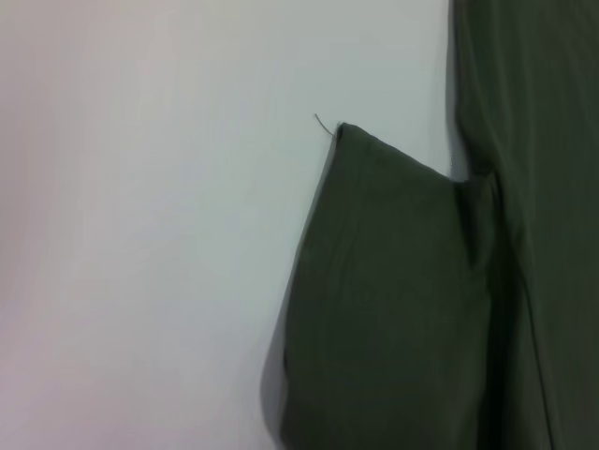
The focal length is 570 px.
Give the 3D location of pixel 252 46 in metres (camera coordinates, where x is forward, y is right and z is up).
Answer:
(0.226, -0.016, 0.072)

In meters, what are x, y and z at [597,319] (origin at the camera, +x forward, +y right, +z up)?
(0.317, 0.168, -0.050)

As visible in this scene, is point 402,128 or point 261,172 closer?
point 261,172

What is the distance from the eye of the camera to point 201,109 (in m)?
0.207

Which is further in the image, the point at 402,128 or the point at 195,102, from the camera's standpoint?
the point at 402,128

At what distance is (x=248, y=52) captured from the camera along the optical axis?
8.87 inches

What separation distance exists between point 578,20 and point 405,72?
0.671 feet

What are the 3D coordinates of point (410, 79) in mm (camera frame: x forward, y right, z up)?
(277, 57, 72)

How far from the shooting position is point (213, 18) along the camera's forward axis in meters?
0.219

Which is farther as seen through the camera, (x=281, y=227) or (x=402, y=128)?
(x=402, y=128)

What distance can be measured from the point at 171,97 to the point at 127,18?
0.103 feet

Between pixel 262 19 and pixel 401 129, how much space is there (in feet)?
0.266

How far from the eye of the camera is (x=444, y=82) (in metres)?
0.293

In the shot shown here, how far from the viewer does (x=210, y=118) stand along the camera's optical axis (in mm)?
209

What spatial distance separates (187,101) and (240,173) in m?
0.032

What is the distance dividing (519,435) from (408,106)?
0.157 metres

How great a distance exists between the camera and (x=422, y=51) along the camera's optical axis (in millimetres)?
289

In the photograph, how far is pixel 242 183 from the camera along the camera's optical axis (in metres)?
0.211

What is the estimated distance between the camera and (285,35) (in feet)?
0.779

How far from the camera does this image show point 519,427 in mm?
254
